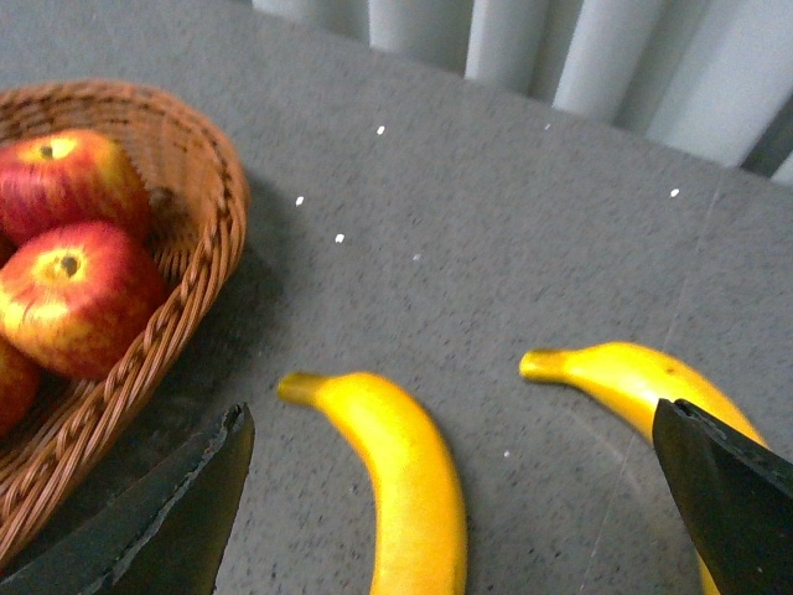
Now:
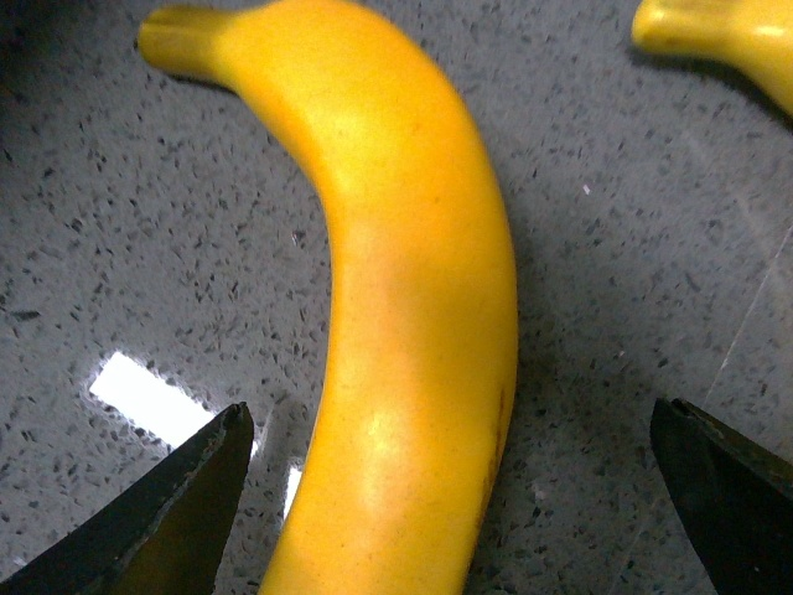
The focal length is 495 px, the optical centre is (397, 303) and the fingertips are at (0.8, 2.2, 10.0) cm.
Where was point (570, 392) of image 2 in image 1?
[505, 575]
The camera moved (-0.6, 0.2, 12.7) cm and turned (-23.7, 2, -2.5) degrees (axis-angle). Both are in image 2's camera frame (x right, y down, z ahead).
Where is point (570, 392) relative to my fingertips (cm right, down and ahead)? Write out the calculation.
Match in image 1: (505, 575)
Lens distortion: small
Corrected for the turn = (505, 575) rotated by (23.7, -2, 2.5) degrees = (469, 350)
Parallax in x = 469 - 570 = -101 px
Pixels from centre = 469 - 397 = 72 px
Depth = (focal length * move right - pixels from centre * move ahead) / parallax = (495 * (-0.6) - 72 * 12.7) / (-101) = (-297 - 914.4) / (-101) = -1211.4 / (-101) = 12.0 cm
Right of the camera = (x - centre x) * depth / focal length = (570 - 397) * 12.0 / 495 = 4.2 cm
Down from the camera = (y - centre y) * depth / focal length = (392 - 303) * 12.0 / 495 = 2.2 cm
From the fingertips = (right, down, depth) - fingertips = (4.2, 2.2, 12.0) - (0.8, 2.2, 10.0) = (3.4, 0.0, 2.0) cm
Between the fingers? no
